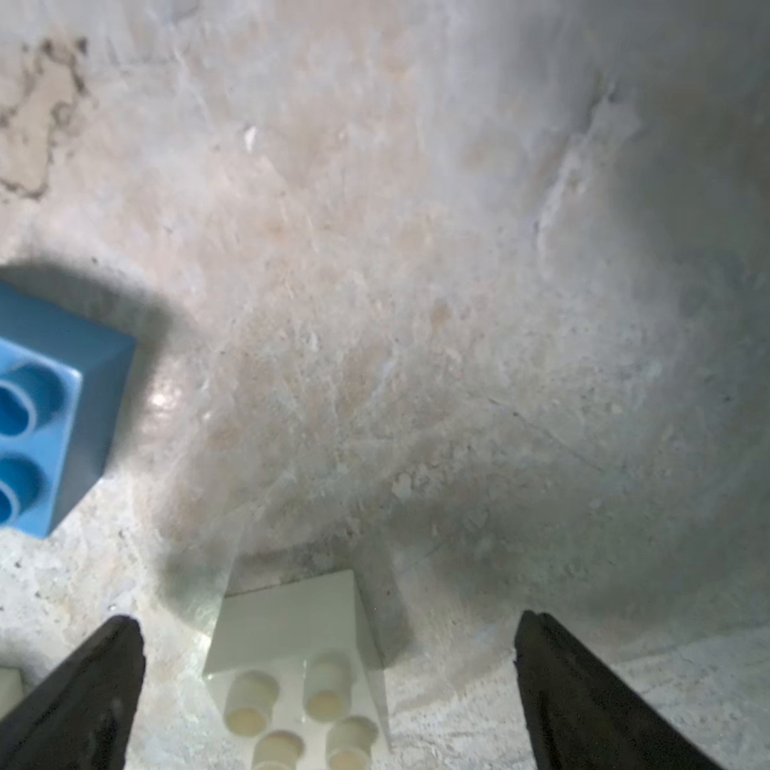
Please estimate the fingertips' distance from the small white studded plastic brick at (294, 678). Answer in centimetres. 1.1 cm
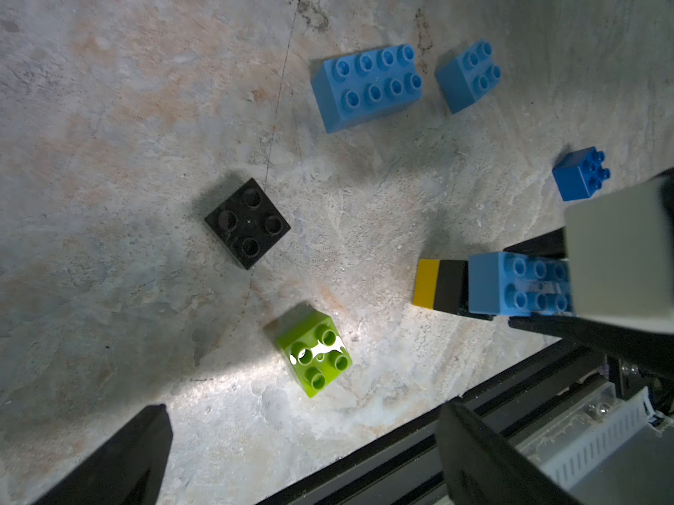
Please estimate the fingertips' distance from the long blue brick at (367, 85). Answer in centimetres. 16.5 cm
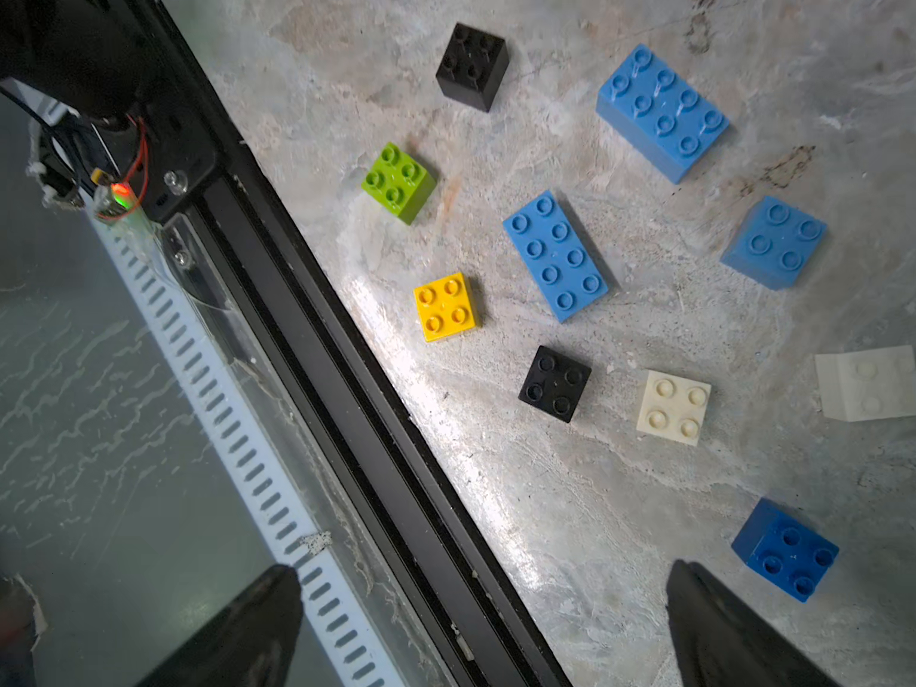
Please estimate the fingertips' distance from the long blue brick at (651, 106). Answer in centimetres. 22.4 cm
